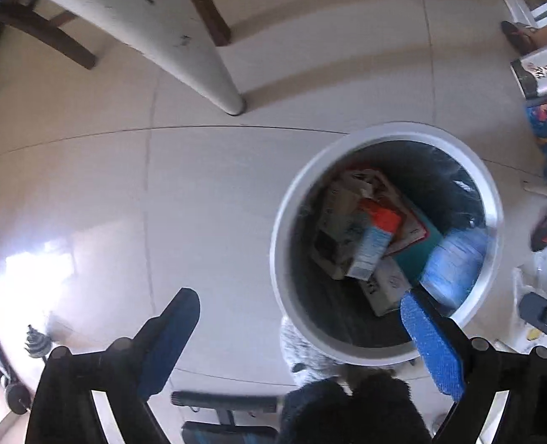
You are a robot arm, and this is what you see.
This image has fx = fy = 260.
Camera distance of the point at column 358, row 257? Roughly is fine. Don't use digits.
eleven inches
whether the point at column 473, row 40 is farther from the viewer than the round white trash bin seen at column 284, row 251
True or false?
true
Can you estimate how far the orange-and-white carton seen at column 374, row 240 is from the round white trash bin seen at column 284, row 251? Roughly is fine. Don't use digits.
four inches
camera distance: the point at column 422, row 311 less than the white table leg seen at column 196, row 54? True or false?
true
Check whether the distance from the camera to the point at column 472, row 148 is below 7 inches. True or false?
false
